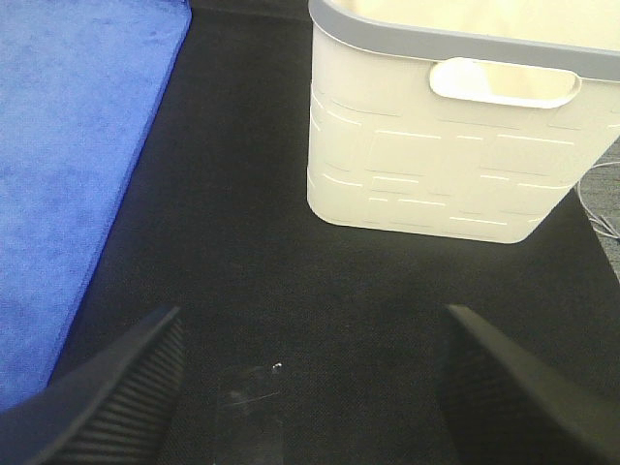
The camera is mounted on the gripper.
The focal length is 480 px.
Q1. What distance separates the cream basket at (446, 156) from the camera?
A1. The cream basket at (446, 156) sits about 36.3 cm away.

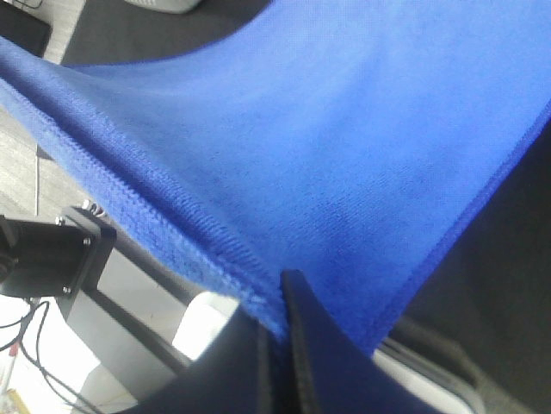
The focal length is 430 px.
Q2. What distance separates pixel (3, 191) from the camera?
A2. Pixel (3, 191) sits about 210.7 cm away.

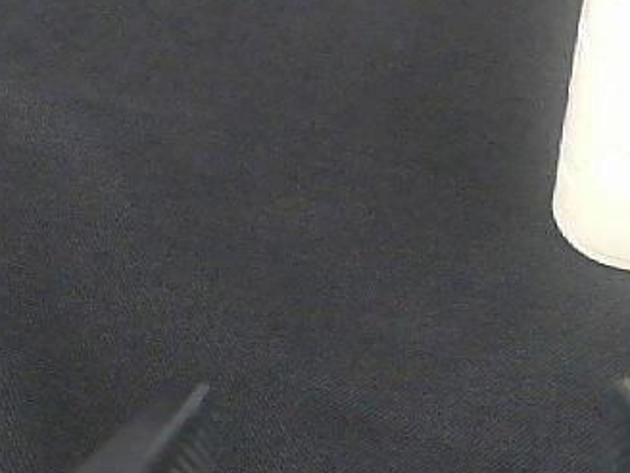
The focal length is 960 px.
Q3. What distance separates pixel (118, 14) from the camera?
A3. Pixel (118, 14) sits about 53.1 cm away.

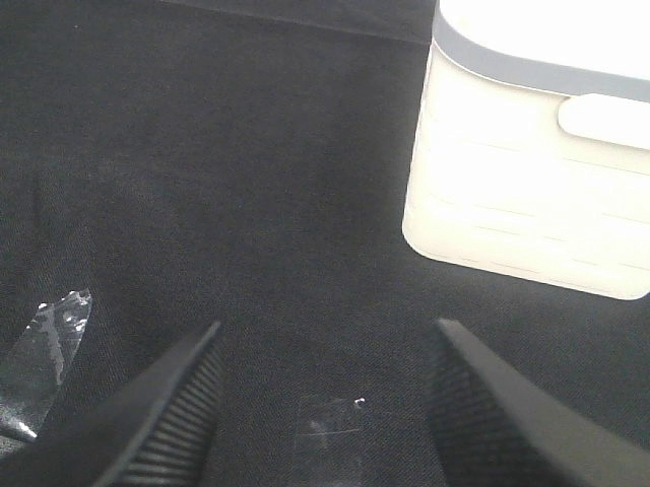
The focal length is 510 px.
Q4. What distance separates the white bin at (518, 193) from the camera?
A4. The white bin at (518, 193) sits about 35.7 cm away.

